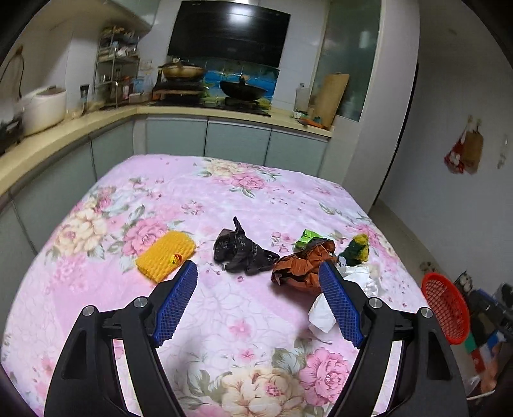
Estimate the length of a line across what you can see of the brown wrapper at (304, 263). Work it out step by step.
Actual span ≈ 5.7 cm
Opposite edges: (298, 289), (310, 240)
Span in pixels = √((310 - 298)² + (289 - 240)²) = 50 px
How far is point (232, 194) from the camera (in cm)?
39.5
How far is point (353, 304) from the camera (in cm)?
7.3
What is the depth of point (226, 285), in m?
0.23
